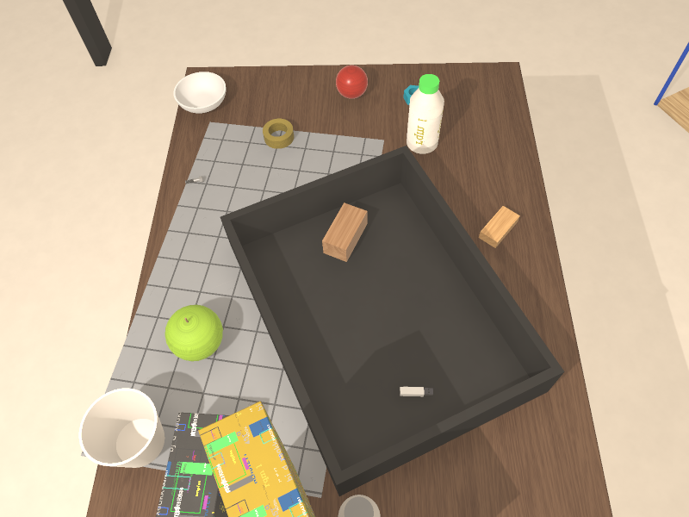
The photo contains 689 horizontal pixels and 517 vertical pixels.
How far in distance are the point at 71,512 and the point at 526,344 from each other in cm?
120.9

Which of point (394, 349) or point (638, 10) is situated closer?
point (394, 349)

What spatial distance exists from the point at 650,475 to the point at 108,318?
147.2cm

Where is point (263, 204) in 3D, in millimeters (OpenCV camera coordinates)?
(-116, -78, 838)

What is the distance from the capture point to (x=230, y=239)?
2.654 ft

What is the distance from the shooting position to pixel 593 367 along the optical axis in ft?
5.036

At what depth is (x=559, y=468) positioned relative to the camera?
0.710 m

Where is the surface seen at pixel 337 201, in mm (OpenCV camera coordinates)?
(-11, -89, 904)

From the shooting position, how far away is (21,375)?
1.576 meters

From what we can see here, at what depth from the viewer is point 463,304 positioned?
32.48 inches

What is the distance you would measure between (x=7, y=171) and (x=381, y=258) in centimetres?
163.3

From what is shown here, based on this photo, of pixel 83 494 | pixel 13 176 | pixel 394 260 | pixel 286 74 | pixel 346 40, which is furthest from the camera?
pixel 346 40

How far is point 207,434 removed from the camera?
476 millimetres

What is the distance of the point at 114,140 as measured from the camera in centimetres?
200.9

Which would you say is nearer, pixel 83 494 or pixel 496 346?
pixel 496 346

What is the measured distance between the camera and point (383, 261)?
866 mm

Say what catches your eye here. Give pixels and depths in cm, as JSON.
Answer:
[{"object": "bowl", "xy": [200, 92], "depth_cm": 106.2}, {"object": "bottle", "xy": [425, 115], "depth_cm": 90.1}, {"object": "ball", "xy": [351, 82], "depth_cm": 100.2}]

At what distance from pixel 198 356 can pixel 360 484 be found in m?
0.261
